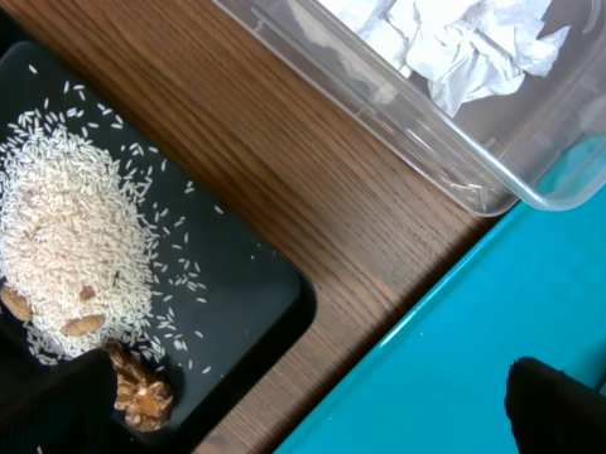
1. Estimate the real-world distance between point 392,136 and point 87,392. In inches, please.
9 inches
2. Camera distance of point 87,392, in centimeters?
Approximately 9 centimeters.
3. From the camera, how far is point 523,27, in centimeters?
Point 523,27 sits about 22 centimeters away.
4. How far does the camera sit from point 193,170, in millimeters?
About 279 millimeters from the camera.
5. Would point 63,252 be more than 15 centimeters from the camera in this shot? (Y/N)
Y.
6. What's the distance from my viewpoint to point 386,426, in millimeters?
The camera is 294 millimeters from point 386,426.
